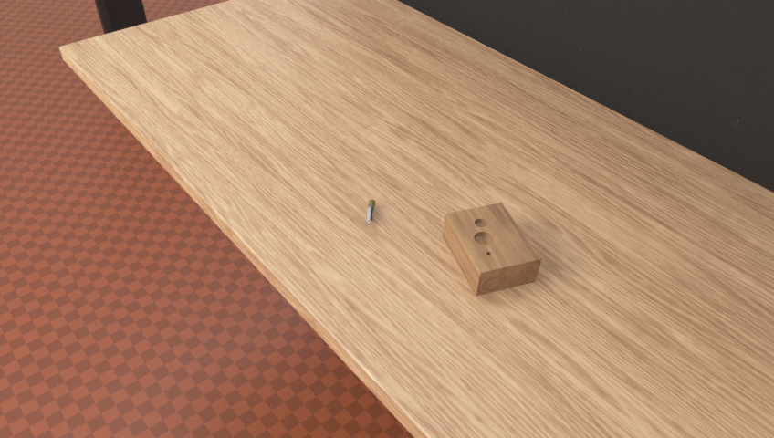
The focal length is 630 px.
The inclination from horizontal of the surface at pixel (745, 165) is 90 deg.
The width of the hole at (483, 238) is 24 millimeters.
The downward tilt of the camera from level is 42 deg.
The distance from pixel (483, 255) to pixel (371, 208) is 186 millimeters.
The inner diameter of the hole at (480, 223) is 17 millimeters.
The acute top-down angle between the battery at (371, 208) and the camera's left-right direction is 86 deg.
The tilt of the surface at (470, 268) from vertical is 0 deg.
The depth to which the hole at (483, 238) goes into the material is 8 millimeters.
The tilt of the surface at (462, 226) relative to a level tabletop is 0 deg.
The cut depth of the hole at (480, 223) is 7 millimeters.
